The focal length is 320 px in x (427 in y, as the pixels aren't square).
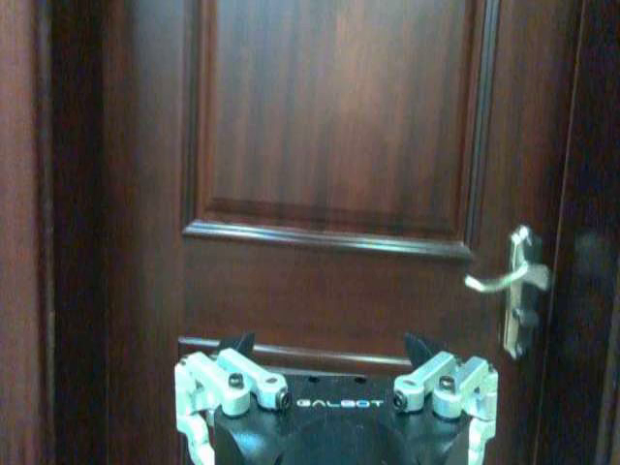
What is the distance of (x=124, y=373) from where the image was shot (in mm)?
489

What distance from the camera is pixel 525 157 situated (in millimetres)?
450

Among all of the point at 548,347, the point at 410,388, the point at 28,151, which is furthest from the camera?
the point at 548,347

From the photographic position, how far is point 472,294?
18.32 inches

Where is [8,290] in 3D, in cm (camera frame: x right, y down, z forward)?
(-36.7, 4.8, 37.4)

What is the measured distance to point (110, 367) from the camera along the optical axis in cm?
48.7

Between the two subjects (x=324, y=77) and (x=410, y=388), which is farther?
(x=324, y=77)

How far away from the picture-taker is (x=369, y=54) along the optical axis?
1.471 ft

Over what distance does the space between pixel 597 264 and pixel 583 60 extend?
0.674 ft

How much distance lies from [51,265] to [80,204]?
6.9 centimetres

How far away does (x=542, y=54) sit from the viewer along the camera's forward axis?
0.440 m

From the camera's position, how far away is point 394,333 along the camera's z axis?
1.554 feet

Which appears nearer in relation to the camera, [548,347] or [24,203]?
[24,203]

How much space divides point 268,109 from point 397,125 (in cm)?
18.7

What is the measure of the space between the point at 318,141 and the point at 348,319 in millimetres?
202

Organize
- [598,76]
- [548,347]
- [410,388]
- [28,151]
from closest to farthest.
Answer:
[410,388], [28,151], [598,76], [548,347]

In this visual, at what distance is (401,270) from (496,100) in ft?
0.741

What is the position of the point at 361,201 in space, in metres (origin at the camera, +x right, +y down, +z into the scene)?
(0.068, -0.040, 0.464)

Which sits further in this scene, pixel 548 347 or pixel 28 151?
pixel 548 347

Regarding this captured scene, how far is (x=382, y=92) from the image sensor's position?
45.2 centimetres

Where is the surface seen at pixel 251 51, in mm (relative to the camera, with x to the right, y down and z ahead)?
(-92, -200, 453)

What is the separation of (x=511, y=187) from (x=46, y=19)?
0.612 meters

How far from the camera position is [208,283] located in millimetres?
477
